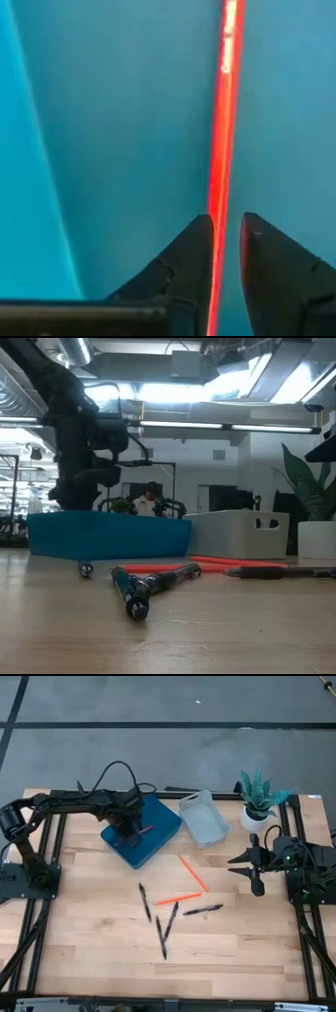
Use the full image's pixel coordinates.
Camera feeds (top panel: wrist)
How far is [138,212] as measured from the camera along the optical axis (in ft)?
0.448

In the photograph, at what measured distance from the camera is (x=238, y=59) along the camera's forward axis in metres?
0.129

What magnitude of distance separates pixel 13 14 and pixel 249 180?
0.101 meters

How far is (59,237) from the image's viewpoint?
0.133 meters

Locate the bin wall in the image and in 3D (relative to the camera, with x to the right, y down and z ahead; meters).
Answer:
(24,130), at (-0.048, -0.013, 0.125)

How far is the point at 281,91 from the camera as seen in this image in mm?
131

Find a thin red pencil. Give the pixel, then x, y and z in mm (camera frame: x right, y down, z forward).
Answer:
(224,97), at (21, -26, 129)

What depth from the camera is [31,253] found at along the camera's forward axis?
11.9cm

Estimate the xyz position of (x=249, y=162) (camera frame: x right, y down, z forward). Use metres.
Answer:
(0.031, -0.002, 0.135)

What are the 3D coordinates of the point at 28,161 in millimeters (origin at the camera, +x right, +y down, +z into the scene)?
(-46, -2, 124)

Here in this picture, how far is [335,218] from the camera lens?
0.457 ft

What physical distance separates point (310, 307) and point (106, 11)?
11.2 cm

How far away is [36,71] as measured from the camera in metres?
0.128

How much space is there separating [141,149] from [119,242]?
36 mm

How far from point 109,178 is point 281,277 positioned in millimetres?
82

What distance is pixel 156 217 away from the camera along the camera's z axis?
0.137m

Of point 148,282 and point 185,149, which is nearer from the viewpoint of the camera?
point 148,282

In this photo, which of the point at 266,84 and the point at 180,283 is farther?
the point at 266,84
